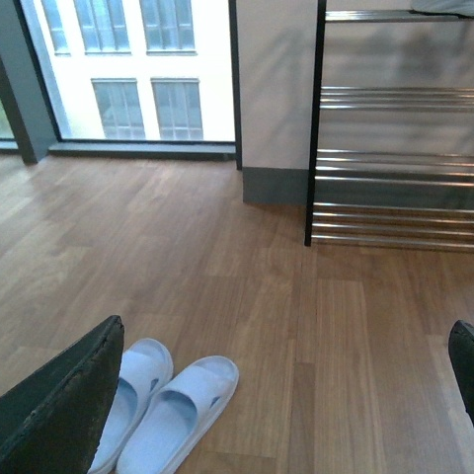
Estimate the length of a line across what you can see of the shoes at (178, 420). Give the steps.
Physical span ≈ 10.5 cm
Endpoints: (152, 399), (201, 438)
Span in the image = sqrt((201 - 152)^2 + (438 - 399)^2) = 63 px
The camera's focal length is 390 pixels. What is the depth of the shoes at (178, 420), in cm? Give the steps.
Distance from the camera = focal length * physical span / span in the image = 390 * 10.5 / 63 = 65.0 cm
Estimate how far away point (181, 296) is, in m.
0.880
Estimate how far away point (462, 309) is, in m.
0.815
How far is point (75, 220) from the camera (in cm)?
121.5
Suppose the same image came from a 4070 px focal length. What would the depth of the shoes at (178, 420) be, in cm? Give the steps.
Distance from the camera = focal length * physical span / span in the image = 4070 * 10.5 / 63 = 678.3 cm
